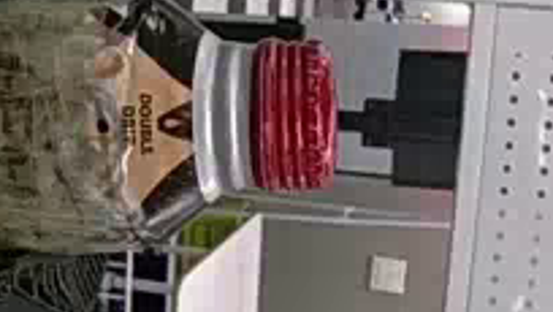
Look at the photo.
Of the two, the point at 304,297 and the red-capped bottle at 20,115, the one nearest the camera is the red-capped bottle at 20,115.
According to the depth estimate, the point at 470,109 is 15in from the camera.
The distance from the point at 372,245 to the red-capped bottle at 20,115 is 81in.
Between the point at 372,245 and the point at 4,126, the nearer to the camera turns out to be the point at 4,126.
